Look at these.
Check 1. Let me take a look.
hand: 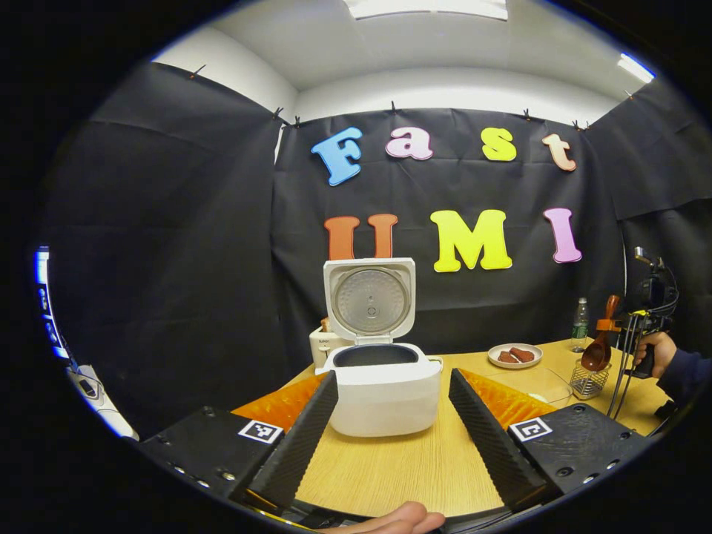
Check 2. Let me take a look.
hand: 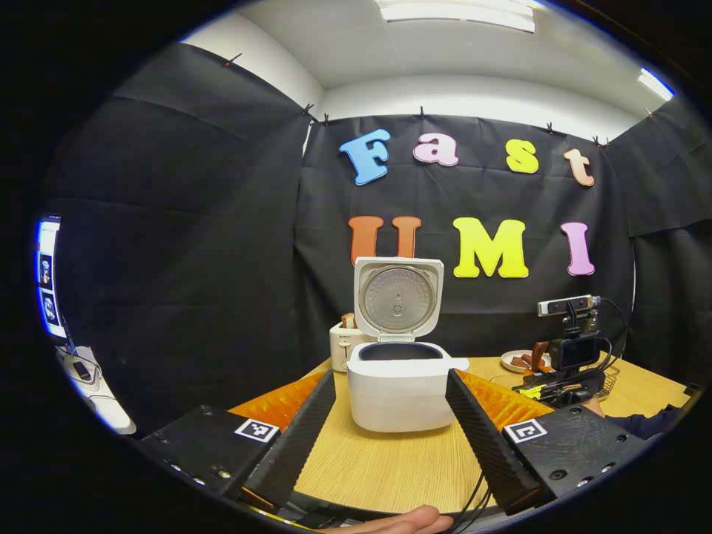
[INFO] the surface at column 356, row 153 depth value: 105.1 cm
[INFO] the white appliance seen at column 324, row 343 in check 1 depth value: 65.2 cm
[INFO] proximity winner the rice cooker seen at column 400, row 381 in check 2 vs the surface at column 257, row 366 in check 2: the rice cooker seen at column 400, row 381 in check 2
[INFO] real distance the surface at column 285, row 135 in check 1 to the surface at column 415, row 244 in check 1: 97.3 cm
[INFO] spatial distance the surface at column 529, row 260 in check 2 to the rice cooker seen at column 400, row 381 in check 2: 86.1 cm
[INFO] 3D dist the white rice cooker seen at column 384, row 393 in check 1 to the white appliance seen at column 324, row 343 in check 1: 36.4 cm
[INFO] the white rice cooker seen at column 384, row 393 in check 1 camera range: 31.5 cm
